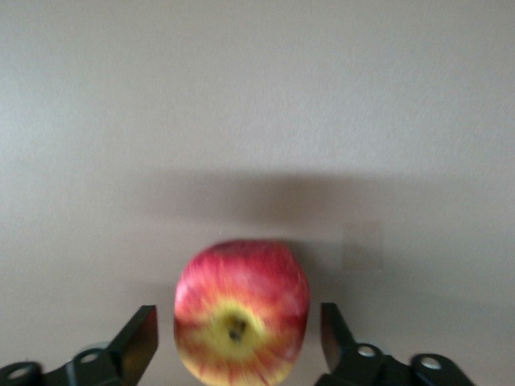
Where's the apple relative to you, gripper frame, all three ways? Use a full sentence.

The end effector reaches the apple with its fingertips after moving 0 cm to the right, 2 cm up and 3 cm back.

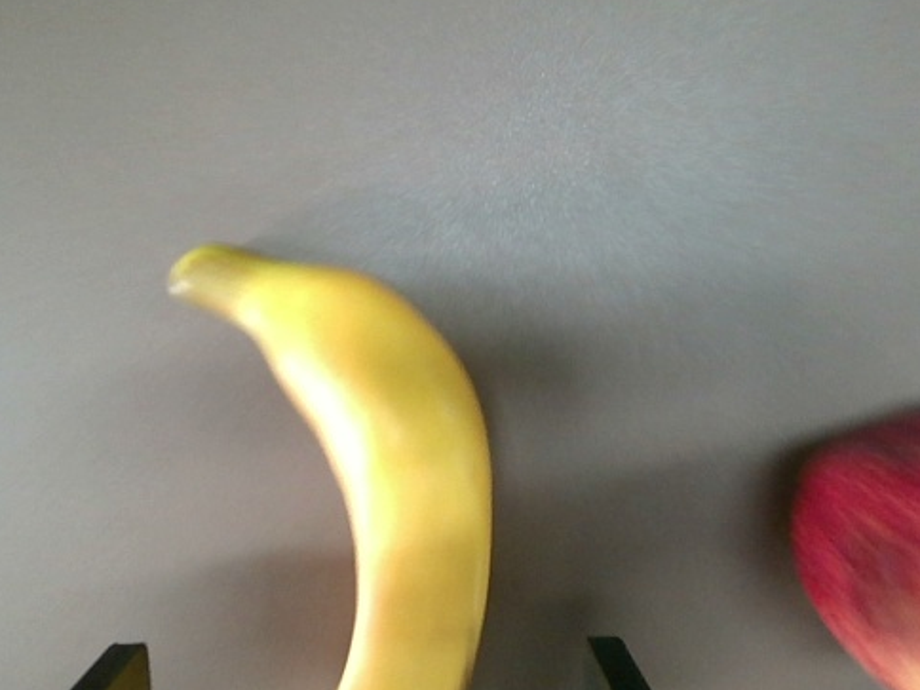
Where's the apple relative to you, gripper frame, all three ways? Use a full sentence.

The end effector reaches the apple with its fingertips after moving 11 cm to the right, 4 cm up and 2 cm back.

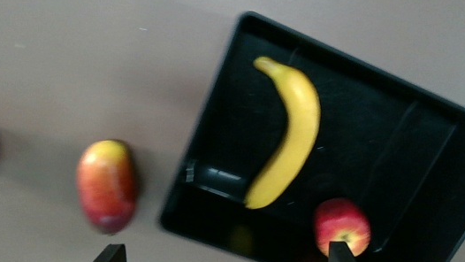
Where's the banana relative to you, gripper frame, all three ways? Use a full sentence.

The end effector reaches the banana with its fingertips after moving 6 cm to the right, 8 cm up and 23 cm forward.

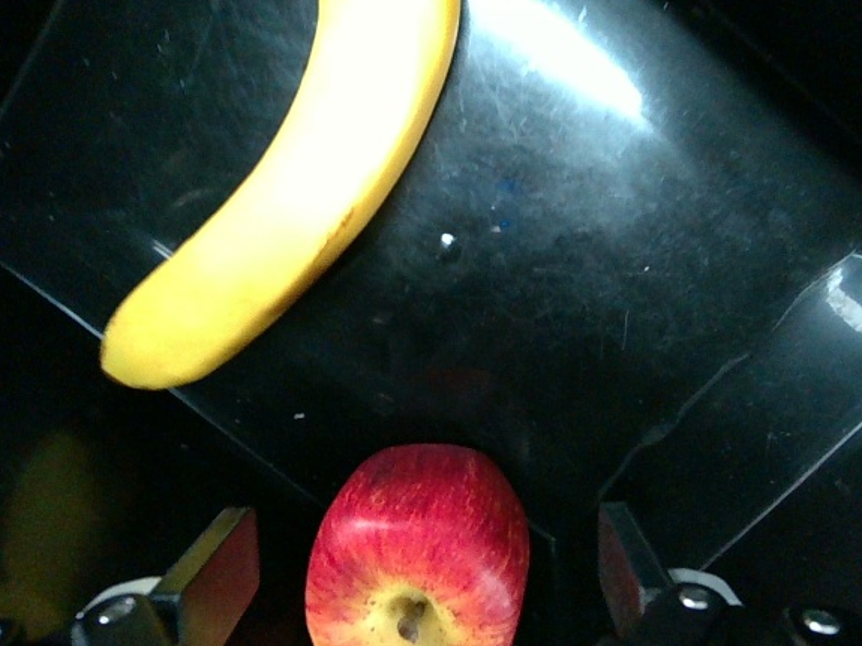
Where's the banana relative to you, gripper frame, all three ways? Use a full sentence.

The end effector reaches the banana with its fingertips after moving 2 cm to the left, 10 cm up and 0 cm back.

